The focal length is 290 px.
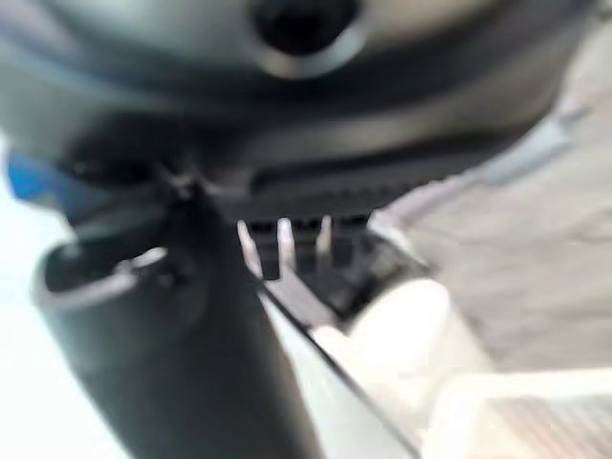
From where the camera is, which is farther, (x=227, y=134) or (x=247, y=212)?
(x=247, y=212)

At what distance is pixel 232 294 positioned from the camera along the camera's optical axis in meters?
0.068

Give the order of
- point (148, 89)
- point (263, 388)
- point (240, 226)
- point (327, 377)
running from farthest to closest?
point (327, 377), point (240, 226), point (263, 388), point (148, 89)

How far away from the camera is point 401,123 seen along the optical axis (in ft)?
0.210

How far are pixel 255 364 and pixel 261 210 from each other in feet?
0.194

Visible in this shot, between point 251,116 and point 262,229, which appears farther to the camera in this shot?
point 262,229

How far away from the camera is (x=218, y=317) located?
0.065 metres

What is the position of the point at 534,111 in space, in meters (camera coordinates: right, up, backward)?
(0.053, 0.030, -0.067)

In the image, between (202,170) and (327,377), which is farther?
(327,377)

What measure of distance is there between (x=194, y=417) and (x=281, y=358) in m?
0.026

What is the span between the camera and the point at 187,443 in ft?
0.238

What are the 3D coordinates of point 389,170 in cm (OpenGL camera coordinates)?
(2.3, 1.9, -7.9)

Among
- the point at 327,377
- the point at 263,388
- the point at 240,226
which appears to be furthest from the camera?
the point at 327,377

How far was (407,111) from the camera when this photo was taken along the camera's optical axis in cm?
6.1

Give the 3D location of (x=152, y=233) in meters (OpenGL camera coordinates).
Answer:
(-0.034, 0.001, -0.064)

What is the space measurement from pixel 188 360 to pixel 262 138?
0.052 meters

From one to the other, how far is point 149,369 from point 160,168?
0.043m

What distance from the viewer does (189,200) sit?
71 mm

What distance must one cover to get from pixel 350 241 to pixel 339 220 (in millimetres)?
17

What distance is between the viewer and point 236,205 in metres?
0.099

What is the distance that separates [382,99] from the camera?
5.9 centimetres

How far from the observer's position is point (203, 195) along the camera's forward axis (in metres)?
0.075

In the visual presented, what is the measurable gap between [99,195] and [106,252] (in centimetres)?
1.2
